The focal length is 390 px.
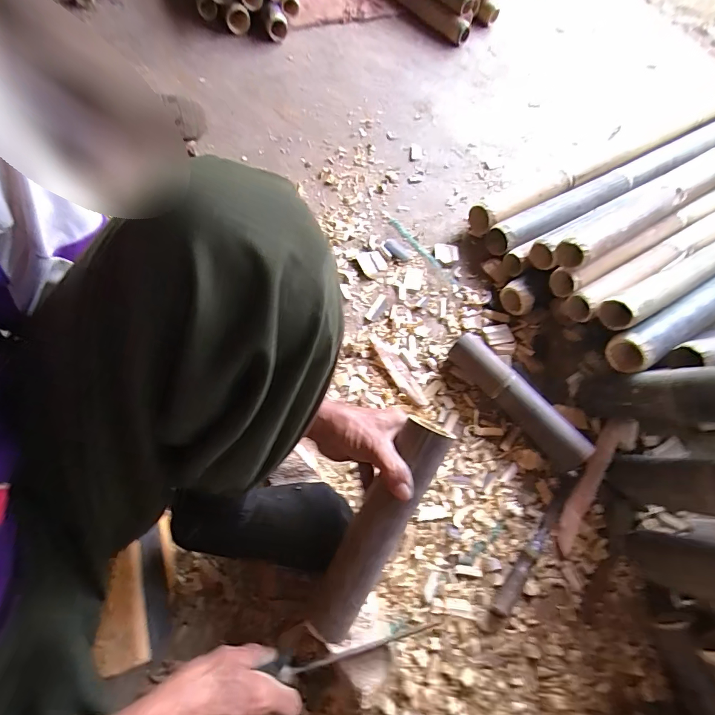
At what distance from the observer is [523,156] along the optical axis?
995 millimetres

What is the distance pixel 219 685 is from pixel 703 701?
1.837ft

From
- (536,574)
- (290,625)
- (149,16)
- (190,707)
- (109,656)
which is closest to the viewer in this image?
(190,707)

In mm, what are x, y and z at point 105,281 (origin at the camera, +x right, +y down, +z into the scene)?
(-115, -35, 176)

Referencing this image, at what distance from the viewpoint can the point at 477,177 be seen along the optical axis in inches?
37.01

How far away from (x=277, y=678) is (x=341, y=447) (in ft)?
0.797

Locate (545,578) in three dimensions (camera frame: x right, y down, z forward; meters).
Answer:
(0.269, 0.316, 0.551)

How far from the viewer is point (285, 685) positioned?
1.305 feet

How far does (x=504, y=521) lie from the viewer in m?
0.579

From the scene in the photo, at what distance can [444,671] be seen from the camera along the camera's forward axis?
0.495 metres

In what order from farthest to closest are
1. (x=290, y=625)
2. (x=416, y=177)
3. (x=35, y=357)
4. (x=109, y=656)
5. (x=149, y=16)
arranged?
(x=149, y=16) → (x=416, y=177) → (x=290, y=625) → (x=109, y=656) → (x=35, y=357)

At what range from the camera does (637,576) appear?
559 millimetres

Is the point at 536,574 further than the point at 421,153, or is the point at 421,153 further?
the point at 421,153

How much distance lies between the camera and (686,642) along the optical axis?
0.492 meters

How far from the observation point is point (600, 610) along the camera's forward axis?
54.3 centimetres

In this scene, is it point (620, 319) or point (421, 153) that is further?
point (421, 153)

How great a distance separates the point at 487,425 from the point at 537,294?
0.930 ft

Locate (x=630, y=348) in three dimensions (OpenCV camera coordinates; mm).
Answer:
(425, -14, 600)

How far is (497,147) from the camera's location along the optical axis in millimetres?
1029

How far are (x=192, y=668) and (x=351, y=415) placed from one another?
279 millimetres

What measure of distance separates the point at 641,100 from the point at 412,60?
669mm

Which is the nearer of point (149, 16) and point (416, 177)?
point (416, 177)

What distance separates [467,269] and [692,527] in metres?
0.569
